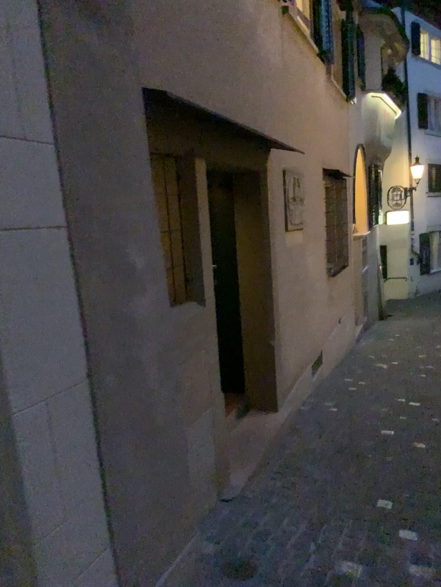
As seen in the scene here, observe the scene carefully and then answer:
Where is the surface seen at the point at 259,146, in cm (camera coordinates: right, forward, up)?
(30, 369, 106)

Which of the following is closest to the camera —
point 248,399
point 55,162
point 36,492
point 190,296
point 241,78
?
point 36,492

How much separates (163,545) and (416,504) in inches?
79.1

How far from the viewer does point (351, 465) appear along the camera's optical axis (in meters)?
3.56

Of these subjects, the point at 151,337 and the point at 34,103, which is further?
the point at 151,337

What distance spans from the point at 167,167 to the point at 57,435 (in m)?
1.89

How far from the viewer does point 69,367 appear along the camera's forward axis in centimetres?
123

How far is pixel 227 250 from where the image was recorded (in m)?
4.34

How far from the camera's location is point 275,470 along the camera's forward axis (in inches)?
137

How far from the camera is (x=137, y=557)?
1.46m

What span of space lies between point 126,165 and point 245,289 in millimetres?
2832

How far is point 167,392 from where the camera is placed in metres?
1.68

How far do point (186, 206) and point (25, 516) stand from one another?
2.00 metres

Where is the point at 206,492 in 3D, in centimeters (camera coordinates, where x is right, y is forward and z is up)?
(-5, 199, -84)

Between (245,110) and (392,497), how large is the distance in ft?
9.42

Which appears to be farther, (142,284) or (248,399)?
(248,399)

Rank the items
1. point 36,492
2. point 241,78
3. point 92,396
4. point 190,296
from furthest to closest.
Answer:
point 241,78
point 190,296
point 92,396
point 36,492

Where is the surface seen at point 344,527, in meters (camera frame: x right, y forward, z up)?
(0.69, 2.72, -1.34)

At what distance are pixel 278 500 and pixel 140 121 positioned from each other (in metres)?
2.43

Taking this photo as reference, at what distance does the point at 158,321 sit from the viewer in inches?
63.9

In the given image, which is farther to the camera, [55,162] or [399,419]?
[399,419]

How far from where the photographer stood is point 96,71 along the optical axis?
1384mm

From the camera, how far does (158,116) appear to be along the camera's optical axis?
2.43 m
